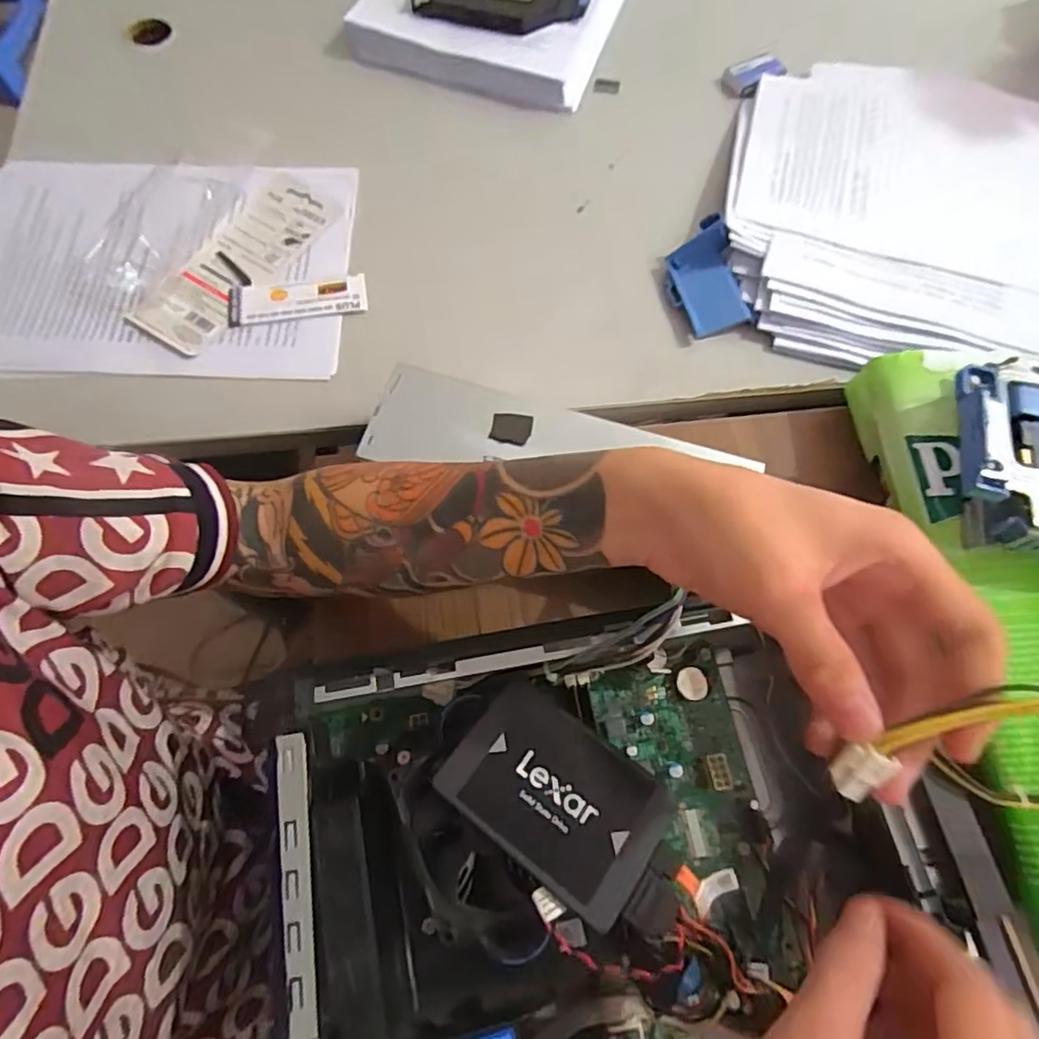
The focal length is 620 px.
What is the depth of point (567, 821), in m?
0.289
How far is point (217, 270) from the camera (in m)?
0.492
